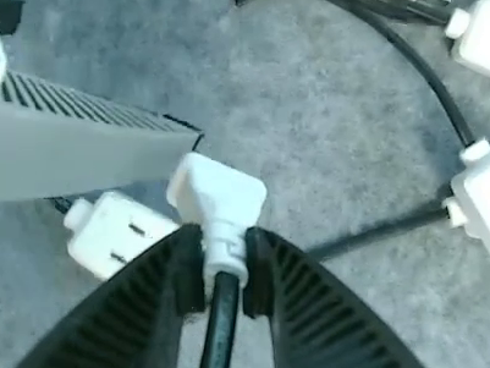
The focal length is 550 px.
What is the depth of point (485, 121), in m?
0.248
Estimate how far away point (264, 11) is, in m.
0.245
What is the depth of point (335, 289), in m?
0.106
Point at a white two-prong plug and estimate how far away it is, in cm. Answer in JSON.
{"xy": [216, 204], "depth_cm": 13.5}
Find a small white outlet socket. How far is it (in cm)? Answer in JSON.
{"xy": [119, 234], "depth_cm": 20.0}
